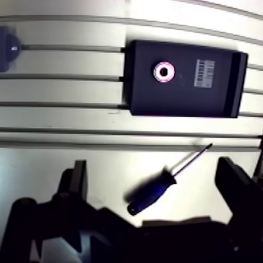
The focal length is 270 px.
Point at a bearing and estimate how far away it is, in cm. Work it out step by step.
Location: (164, 72)
Edge pixels: (164, 62), (164, 82)
Size in the image = 82 - 62 = 20 px
Real size ≈ 3.3 cm
Depth = focal length × real size / size in the image = 270 × 3.3 / 20 = 44.5 cm
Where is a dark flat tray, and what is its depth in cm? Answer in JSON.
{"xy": [189, 98], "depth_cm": 46.7}
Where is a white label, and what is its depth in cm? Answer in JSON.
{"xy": [206, 72], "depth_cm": 44.8}
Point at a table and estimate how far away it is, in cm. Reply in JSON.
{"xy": [20, 164], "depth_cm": 49.1}
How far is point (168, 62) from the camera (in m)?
0.437
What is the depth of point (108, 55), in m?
0.432
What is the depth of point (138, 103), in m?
0.462
